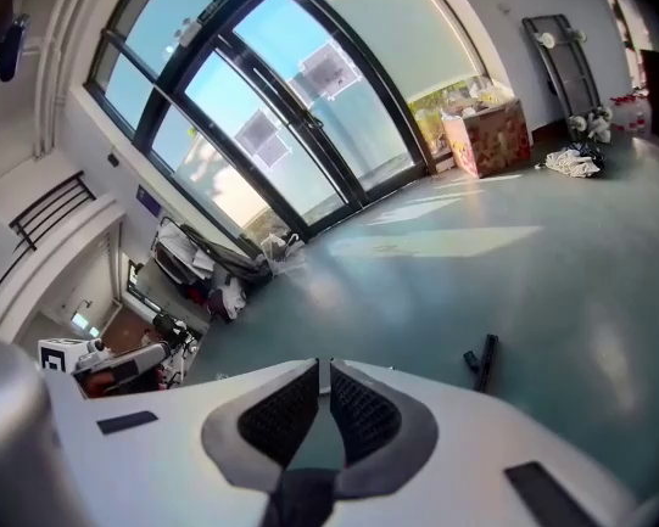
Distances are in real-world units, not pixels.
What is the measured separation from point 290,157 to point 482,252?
1788mm

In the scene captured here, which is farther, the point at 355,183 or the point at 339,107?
the point at 355,183

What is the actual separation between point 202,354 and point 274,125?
291.9 centimetres

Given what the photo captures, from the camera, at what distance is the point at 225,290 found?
2173mm

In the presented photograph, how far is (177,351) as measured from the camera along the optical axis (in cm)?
326.2

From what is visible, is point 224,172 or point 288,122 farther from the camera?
point 224,172

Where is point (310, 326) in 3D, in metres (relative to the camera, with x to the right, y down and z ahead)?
(-0.135, 0.442, 1.233)

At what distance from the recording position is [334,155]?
1.617m

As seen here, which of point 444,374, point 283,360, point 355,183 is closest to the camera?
point 444,374

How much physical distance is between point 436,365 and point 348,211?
5.647ft

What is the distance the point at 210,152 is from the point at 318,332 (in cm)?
218.3

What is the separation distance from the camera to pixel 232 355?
62.18 inches

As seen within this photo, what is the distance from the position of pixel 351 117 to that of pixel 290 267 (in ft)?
5.394

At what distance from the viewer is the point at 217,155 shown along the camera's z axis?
1.683m

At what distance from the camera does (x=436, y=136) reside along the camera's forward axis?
55.10 inches

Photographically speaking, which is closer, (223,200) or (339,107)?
(339,107)

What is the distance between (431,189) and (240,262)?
2165 millimetres

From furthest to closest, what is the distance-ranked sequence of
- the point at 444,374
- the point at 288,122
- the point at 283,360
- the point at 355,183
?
the point at 355,183
the point at 288,122
the point at 283,360
the point at 444,374

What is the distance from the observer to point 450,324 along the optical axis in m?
0.700

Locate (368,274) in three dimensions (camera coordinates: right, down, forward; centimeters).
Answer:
(26.8, 7.5, 124.5)

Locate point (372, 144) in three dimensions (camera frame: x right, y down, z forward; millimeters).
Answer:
(403, -1120, 1539)

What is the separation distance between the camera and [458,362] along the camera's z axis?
57.7cm

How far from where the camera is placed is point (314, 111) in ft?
4.532
